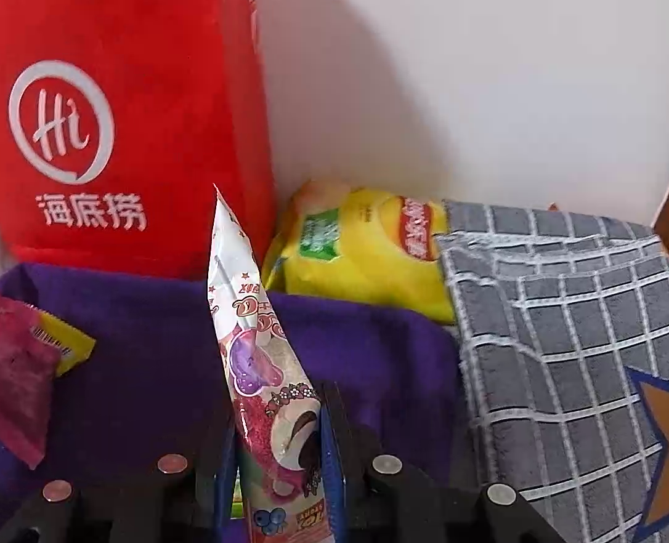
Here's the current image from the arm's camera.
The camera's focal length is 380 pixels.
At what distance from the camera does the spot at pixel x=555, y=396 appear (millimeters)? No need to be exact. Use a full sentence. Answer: In camera coordinates, the spot at pixel x=555, y=396 has a depth of 205 mm.
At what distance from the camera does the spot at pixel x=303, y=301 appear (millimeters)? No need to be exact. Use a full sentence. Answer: In camera coordinates, the spot at pixel x=303, y=301 has a depth of 241 mm.
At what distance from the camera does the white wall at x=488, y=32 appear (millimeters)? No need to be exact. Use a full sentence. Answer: In camera coordinates, the white wall at x=488, y=32 has a depth of 240 mm.
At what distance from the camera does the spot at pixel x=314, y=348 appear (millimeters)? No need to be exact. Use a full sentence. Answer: In camera coordinates, the spot at pixel x=314, y=348 has a depth of 241 mm.
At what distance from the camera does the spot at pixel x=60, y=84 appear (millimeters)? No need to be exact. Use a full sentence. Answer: In camera coordinates, the spot at pixel x=60, y=84 has a depth of 147 mm.
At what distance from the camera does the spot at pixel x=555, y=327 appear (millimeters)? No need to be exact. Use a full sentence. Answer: In camera coordinates, the spot at pixel x=555, y=327 has a depth of 240 mm.
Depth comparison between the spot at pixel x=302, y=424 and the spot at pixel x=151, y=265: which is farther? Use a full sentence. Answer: Seen from the camera, of the spot at pixel x=302, y=424 and the spot at pixel x=151, y=265 the further one is the spot at pixel x=151, y=265.
